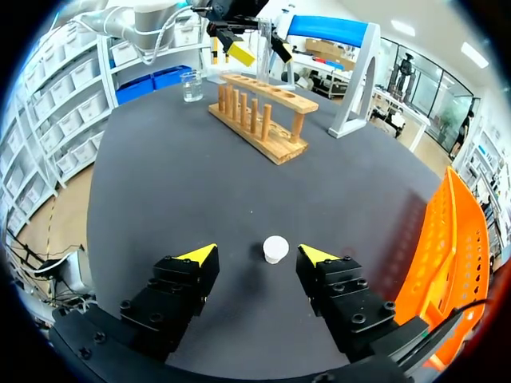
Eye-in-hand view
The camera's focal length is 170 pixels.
The distance between the camera and the white stopper comes out to 13.7 cm.
The physical width of the white stopper comes out to 2.4 cm.
